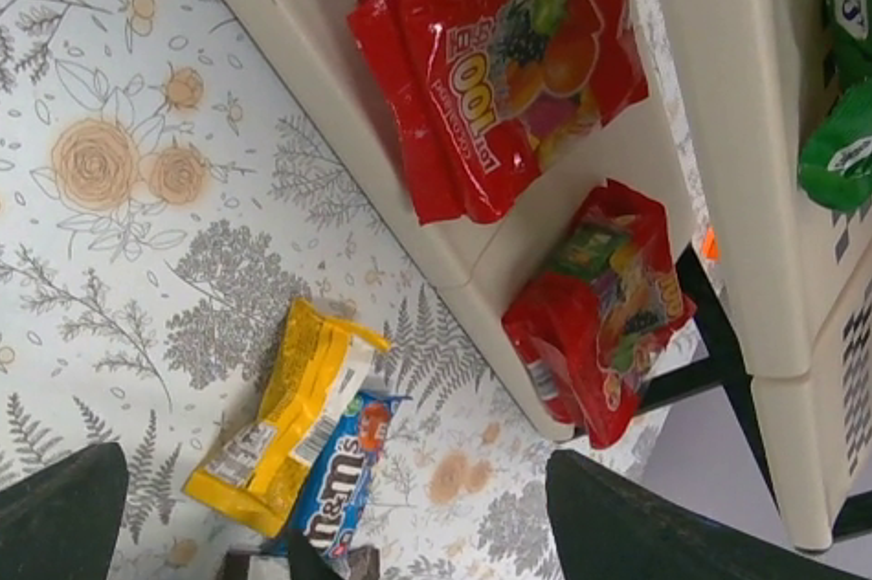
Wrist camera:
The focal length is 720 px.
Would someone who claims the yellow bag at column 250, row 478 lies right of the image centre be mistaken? yes
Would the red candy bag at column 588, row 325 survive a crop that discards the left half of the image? yes
